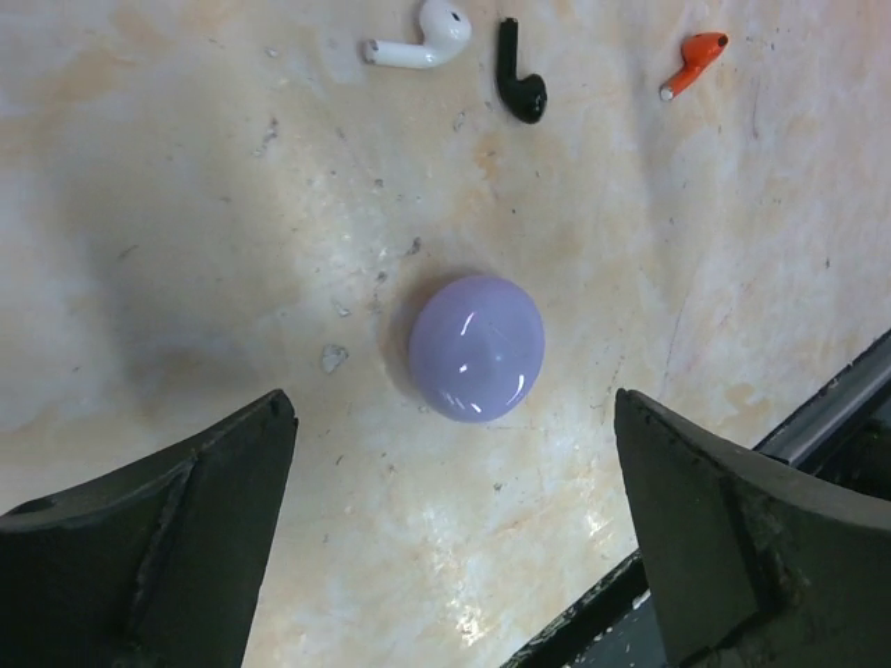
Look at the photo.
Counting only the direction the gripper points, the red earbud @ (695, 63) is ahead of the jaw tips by 0.146 metres.
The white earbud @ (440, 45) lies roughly 0.103 metres from the fingertips.
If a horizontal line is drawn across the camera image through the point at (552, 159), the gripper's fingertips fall below it.
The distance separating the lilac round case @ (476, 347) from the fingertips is 0.026 metres.
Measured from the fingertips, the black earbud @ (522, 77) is 0.115 metres away.
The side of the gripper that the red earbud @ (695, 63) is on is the right.
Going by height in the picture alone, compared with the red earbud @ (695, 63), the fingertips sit lower.
